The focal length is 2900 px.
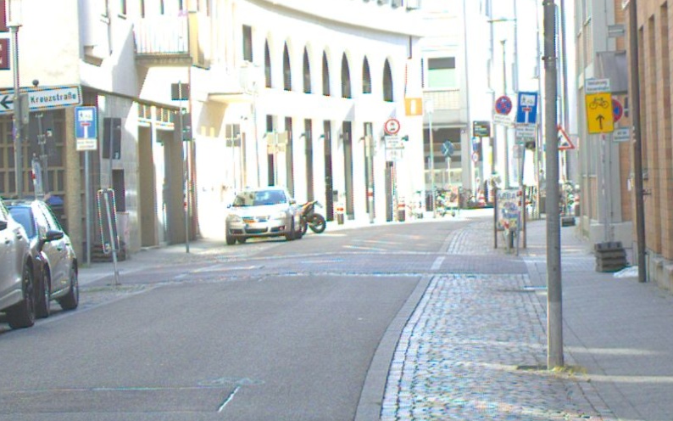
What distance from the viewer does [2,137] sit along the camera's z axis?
49487 mm

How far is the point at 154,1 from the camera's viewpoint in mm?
65958

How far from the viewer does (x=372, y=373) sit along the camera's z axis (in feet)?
71.9

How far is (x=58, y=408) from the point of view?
63.0 feet

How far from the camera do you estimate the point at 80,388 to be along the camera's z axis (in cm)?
2109

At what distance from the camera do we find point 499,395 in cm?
1978

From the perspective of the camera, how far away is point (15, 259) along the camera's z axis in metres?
29.5

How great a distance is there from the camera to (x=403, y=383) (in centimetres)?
2113

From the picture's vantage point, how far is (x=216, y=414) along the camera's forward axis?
1839 centimetres
